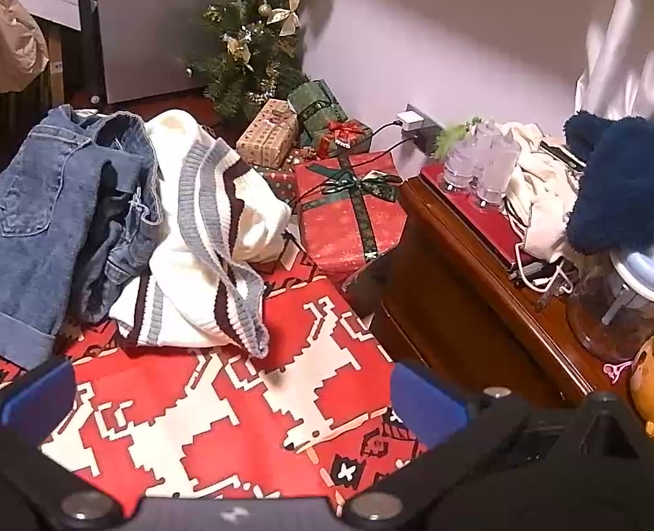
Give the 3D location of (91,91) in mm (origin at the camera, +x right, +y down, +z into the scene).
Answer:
(-811, -619, 1515)

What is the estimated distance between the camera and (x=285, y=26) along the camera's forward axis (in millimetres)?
1328

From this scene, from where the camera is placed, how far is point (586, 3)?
2.045 ft

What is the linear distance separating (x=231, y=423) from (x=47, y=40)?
5.072 ft

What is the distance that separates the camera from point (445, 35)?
3.133ft

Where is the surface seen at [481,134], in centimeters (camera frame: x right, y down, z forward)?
(19.6, -15.7, 57.5)

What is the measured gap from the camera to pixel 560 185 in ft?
1.883

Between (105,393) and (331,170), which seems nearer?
(105,393)

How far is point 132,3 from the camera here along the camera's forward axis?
4.401 feet

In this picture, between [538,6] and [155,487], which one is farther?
[538,6]

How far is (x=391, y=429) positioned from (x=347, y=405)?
0.040m

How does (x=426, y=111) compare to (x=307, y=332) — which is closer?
(x=307, y=332)

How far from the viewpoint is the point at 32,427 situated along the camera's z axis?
0.086 metres

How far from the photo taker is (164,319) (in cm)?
37.5

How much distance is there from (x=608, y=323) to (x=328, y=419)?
0.332 meters

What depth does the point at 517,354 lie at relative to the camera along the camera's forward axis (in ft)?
1.735

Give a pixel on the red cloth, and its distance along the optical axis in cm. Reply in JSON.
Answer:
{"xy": [225, 423], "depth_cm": 35.4}

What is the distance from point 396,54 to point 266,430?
101.2 centimetres
